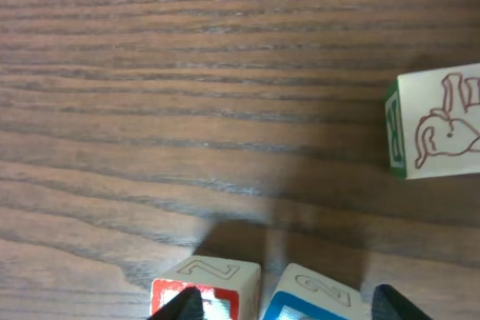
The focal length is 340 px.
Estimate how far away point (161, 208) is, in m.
0.14
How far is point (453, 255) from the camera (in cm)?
12.4
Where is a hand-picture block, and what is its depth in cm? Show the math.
Pixel: (451, 105)
Endpoints: (447, 69), (458, 173)
Size in the image = √((458 − 447)² + (173 − 69)²) = 105 px
Actual size ≈ 2.9 cm
Distance from the camera = focal length × actual size ÷ size in the image = 340 × 2.9 ÷ 105 = 9.4 cm
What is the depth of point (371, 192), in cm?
12.7
